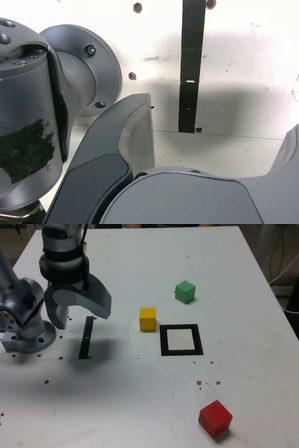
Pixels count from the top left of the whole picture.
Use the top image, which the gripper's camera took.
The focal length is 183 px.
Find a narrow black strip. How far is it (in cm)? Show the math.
Location: (191, 70)
Endpoints: (180, 65), (200, 66)
Span in the image = sqrt((200 - 180)^2 + (66 - 65)^2) = 20 px
Real span ≈ 2.0 cm
Distance from the camera = focal length * real span / span in the image = 183 * 2.0 / 20 = 18.3 cm
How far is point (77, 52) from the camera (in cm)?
17.9
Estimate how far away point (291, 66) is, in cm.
17.0
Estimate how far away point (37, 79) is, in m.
0.100
